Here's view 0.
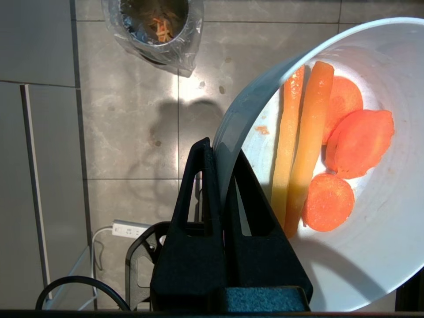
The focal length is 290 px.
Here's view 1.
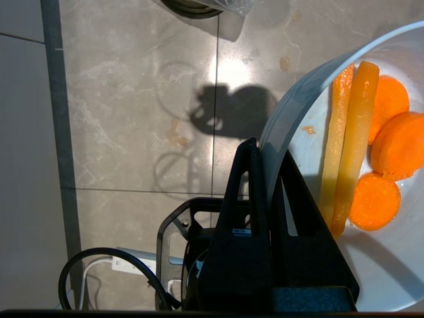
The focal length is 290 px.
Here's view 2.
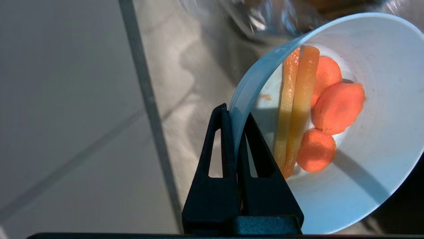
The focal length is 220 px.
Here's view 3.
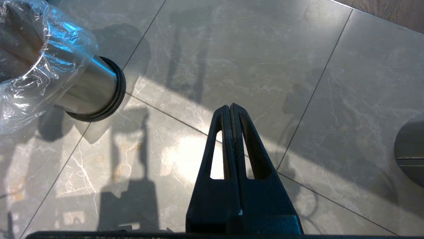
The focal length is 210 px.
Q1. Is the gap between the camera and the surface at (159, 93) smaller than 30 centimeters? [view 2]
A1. No

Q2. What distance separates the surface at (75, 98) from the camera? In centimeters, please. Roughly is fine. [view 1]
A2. 75 centimeters

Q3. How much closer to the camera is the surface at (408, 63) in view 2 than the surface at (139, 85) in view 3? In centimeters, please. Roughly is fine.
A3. 59 centimeters

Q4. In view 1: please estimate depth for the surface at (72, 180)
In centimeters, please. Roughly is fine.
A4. 80 centimeters

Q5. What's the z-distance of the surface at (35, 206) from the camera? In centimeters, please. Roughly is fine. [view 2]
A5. 23 centimeters

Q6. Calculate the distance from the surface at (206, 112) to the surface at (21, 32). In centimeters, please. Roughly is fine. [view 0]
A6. 65 centimeters

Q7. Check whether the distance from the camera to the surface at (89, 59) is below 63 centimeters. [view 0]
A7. No

